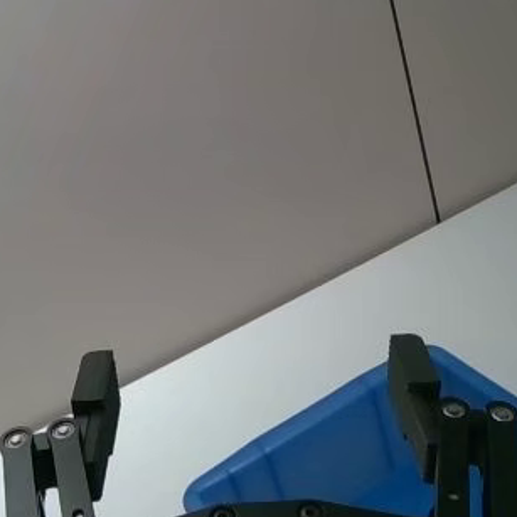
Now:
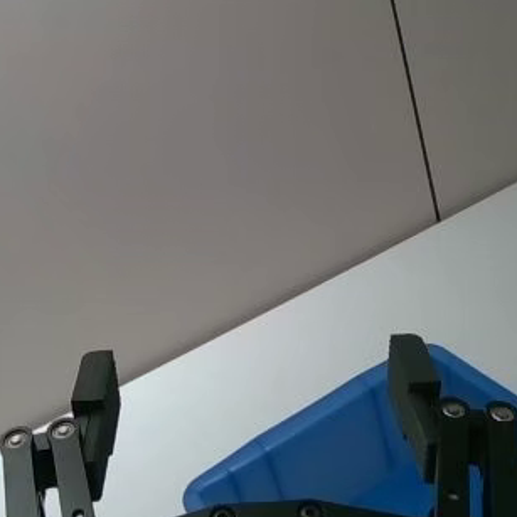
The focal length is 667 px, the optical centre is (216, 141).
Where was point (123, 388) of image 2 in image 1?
[124, 388]
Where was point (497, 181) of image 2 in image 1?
[497, 182]
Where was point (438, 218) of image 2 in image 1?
[438, 219]
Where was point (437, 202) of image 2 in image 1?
[436, 204]
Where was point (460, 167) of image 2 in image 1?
[460, 168]
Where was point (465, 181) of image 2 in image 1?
[465, 182]
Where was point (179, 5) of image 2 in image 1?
[179, 7]
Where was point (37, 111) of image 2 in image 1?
[38, 113]
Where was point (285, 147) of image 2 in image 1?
[285, 148]
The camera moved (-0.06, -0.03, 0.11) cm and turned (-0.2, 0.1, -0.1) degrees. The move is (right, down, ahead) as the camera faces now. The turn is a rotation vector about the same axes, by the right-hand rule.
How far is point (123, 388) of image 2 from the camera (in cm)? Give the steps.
Same point in image 1: (124, 388)
Lens distortion: small
With the camera's turn undone = (124, 388) rotated by (0.2, -0.1, 0.1) degrees = (123, 385)
Shift in y = 385 - 388 = -3 px, too small to triangulate
Estimated depth: about 57.8 cm
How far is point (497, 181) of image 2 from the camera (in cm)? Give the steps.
Same point in image 1: (497, 182)
Lens distortion: small
With the camera's turn undone = (497, 182) rotated by (0.2, -0.1, 0.1) degrees = (496, 180)
Shift in x = 496 - 497 = -1 px, too small to triangulate
Estimated depth: about 72.6 cm
